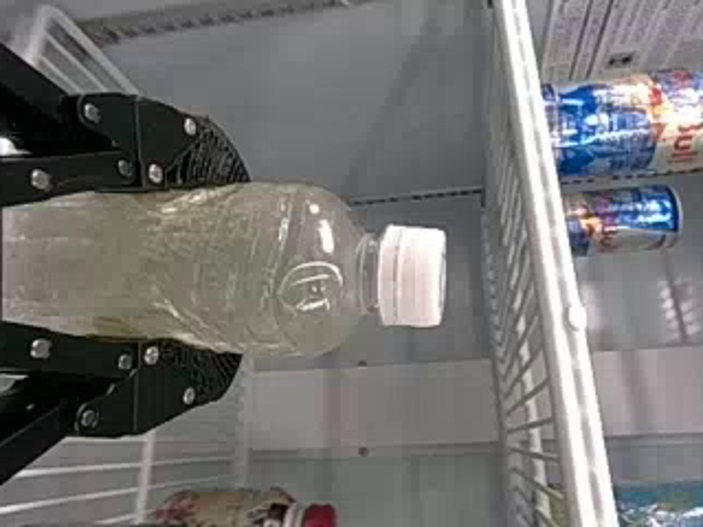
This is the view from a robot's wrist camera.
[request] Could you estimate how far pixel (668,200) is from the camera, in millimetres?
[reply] I'd say 341 mm.
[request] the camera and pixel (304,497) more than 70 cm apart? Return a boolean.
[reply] false
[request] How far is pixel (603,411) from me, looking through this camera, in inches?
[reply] Close to 17.6 in.
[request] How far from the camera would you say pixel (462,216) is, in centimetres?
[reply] It's about 57.3 cm away.
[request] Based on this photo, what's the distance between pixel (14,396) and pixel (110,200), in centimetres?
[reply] Approximately 5.4 cm.
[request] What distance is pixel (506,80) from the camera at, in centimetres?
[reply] Estimated at 21.5 cm.
